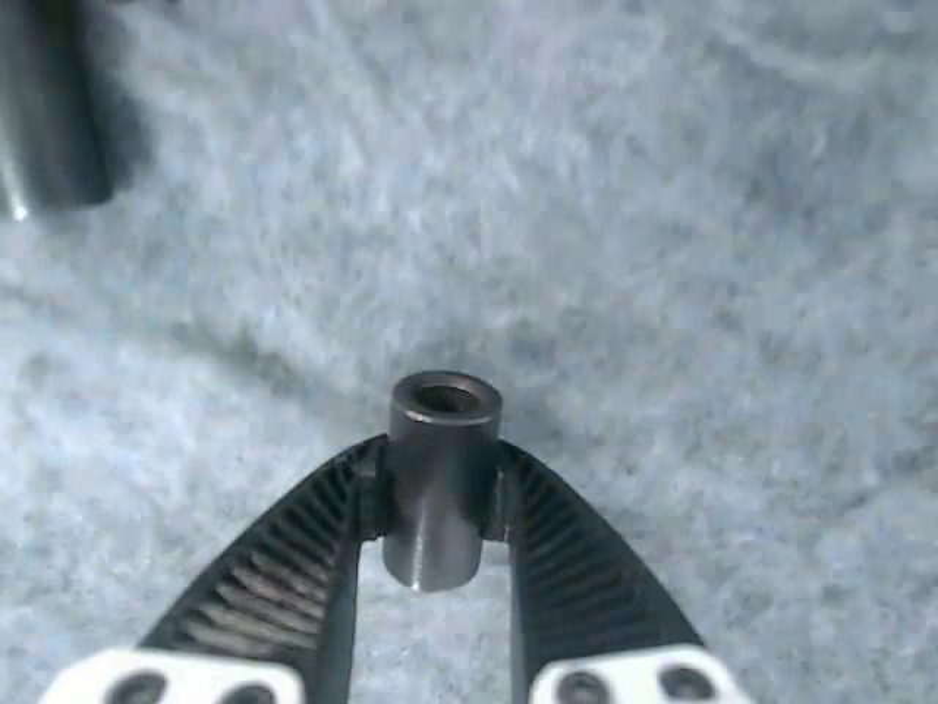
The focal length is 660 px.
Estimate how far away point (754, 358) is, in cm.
12.2
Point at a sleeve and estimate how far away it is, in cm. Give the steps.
Pixel: (437, 514)
Endpoints: (443, 371), (443, 590)
Apparent span = 590 − 371 = 219 px
Actual span ≈ 3.8 cm
Distance from the camera = focal length × actual span ÷ apparent span = 660 × 3.8 ÷ 219 = 11.5 cm
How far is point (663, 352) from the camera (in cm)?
12.2
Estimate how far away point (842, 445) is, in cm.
12.8
